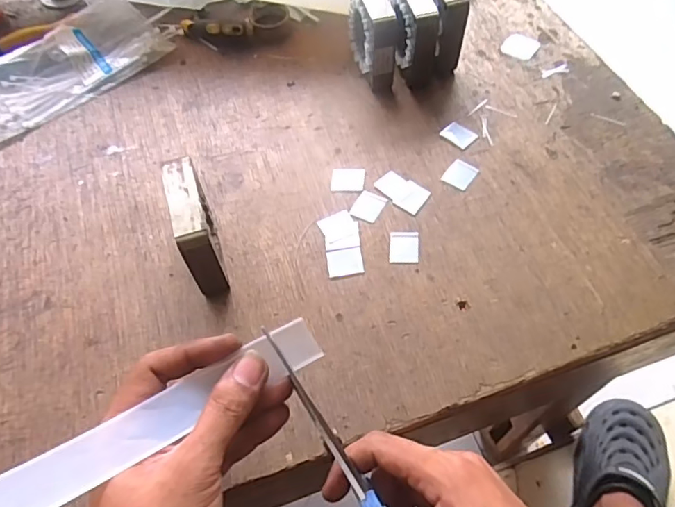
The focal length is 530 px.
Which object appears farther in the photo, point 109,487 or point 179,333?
point 179,333

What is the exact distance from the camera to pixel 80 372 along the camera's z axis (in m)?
0.36

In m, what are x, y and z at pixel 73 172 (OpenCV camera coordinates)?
(-0.229, -0.070, 0.449)

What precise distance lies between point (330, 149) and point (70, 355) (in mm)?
257

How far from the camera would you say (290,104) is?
1.584ft

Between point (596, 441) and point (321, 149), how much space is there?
0.58 metres

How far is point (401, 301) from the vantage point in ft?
1.25

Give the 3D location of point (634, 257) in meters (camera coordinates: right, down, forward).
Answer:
(0.219, 0.003, 0.392)

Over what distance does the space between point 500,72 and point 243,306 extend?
0.33 meters

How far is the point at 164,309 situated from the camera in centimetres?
38.3

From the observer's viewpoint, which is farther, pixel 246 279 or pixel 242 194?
pixel 242 194

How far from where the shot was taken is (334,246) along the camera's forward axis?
0.40 meters

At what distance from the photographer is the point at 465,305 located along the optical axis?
0.38 m

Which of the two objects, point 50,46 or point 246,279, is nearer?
point 246,279

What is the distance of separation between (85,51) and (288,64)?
19.7 centimetres

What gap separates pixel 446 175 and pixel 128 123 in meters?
0.29

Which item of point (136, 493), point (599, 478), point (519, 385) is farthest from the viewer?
point (599, 478)

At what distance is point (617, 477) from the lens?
2.194ft

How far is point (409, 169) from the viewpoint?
17.33 inches

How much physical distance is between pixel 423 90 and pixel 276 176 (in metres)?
0.17

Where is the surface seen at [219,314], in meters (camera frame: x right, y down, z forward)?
(-0.085, 0.044, 0.379)

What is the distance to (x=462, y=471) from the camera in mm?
287

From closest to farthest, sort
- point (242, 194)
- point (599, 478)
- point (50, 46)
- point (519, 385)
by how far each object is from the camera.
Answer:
1. point (519, 385)
2. point (242, 194)
3. point (50, 46)
4. point (599, 478)
